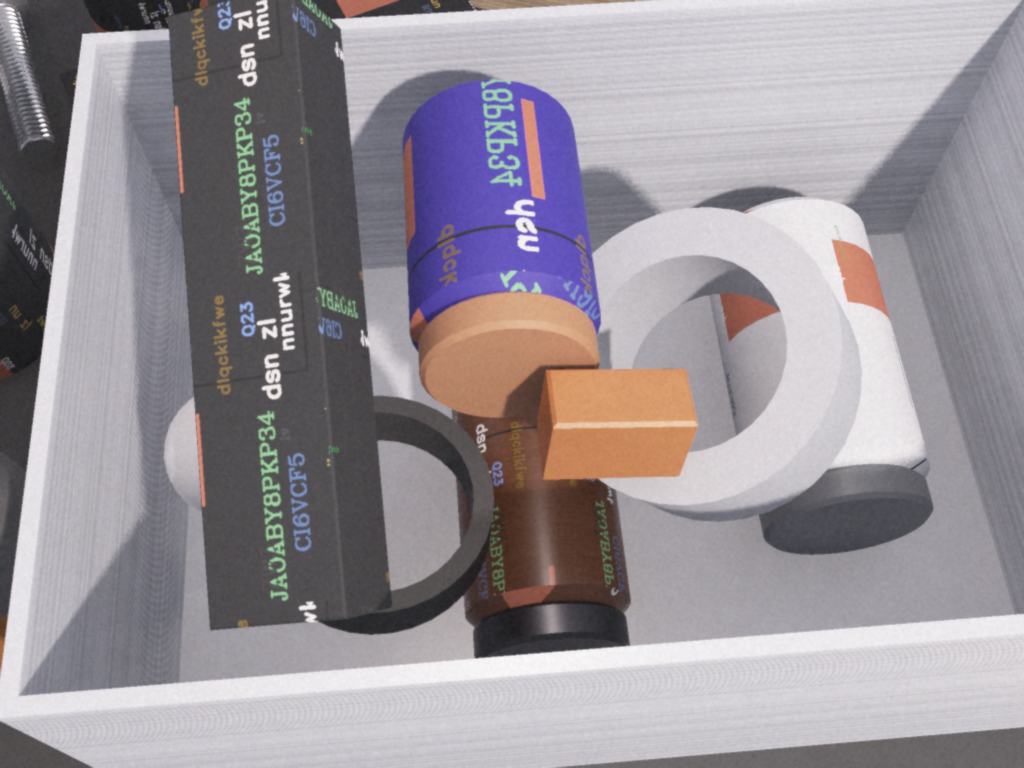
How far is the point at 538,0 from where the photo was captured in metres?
1.60

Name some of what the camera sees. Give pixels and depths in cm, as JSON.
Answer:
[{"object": "bolt", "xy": [23, 86], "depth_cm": 61.5}, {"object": "jar", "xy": [496, 247], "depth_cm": 38.3}]

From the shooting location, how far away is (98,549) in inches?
15.55

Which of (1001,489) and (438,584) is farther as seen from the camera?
(1001,489)

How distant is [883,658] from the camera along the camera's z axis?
34.2cm

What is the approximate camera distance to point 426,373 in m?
0.39

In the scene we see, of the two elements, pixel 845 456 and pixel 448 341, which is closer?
pixel 448 341

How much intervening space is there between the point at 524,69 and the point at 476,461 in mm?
163

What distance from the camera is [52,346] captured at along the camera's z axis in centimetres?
37.2

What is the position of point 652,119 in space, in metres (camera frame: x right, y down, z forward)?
(0.062, -0.117, 0.499)

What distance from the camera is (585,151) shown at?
0.52 meters

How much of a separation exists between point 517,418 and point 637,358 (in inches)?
4.44

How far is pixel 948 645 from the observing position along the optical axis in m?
0.33

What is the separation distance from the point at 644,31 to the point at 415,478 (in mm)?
225

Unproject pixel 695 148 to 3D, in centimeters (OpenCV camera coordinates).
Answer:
(8.5, -10.9, 52.0)

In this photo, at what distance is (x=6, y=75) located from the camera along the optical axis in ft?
2.04

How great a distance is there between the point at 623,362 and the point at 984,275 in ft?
0.57

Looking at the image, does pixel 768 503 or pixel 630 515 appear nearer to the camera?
pixel 768 503
